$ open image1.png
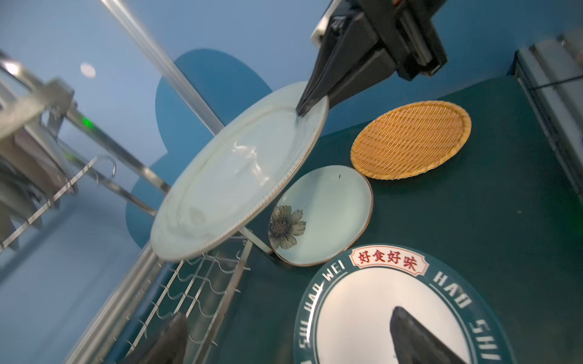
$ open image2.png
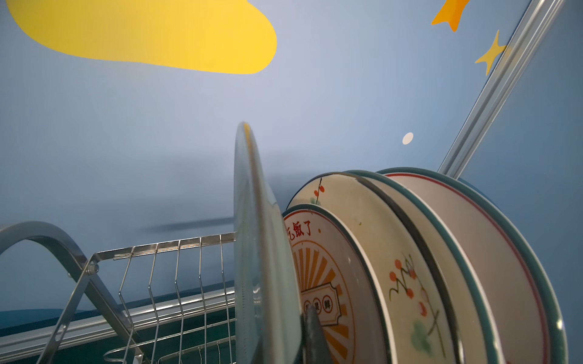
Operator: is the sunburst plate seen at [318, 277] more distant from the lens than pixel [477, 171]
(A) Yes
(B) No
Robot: (B)
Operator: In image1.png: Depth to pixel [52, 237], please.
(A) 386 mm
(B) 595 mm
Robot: (A)
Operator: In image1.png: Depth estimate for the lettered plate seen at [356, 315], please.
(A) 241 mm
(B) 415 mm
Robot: (A)
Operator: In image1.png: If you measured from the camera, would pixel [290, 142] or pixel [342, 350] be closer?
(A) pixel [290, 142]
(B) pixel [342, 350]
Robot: (A)
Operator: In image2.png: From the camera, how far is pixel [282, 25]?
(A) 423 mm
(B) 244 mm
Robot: (B)
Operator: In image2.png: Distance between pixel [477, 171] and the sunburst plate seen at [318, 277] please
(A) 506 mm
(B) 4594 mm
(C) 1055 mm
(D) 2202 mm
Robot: (A)
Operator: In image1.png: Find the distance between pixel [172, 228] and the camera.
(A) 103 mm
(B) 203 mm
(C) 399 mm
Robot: (B)
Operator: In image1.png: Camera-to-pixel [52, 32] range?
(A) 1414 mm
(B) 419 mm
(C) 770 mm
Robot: (B)
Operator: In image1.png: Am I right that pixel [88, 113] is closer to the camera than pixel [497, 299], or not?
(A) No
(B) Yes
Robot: (A)
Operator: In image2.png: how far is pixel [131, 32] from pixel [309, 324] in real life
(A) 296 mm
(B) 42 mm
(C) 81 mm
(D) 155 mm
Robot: (A)
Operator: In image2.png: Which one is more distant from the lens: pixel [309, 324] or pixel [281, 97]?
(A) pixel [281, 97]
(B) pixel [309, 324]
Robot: (A)
